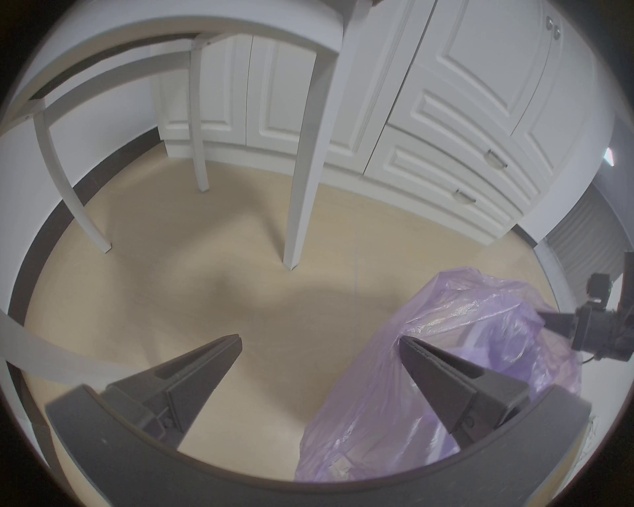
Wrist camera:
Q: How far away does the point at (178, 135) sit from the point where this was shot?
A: 444 mm
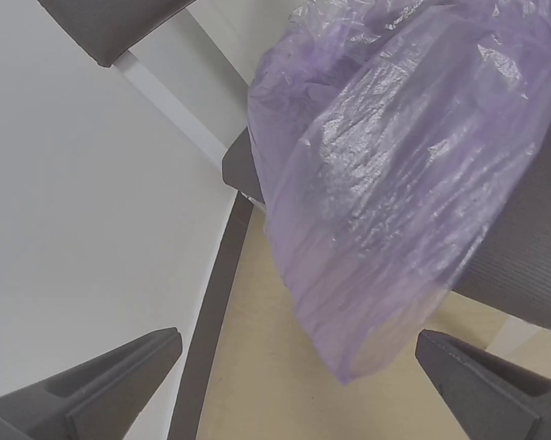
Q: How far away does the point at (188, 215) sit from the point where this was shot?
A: 750 mm
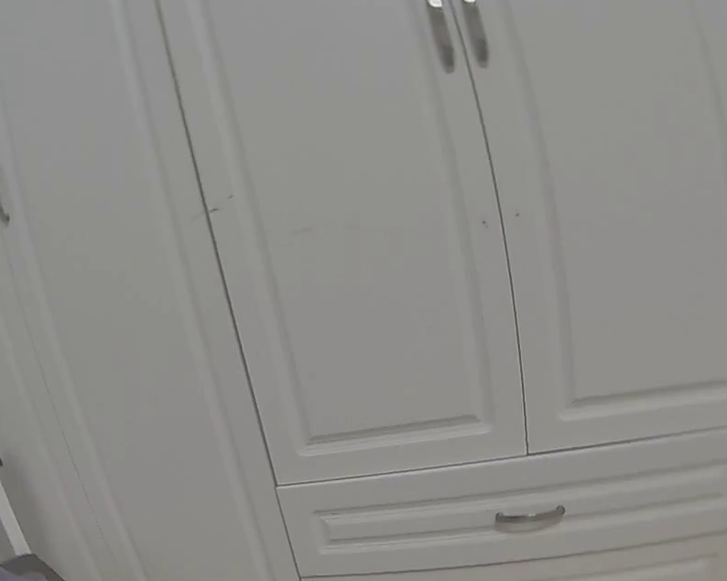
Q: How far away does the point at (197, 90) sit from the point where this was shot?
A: 676 mm
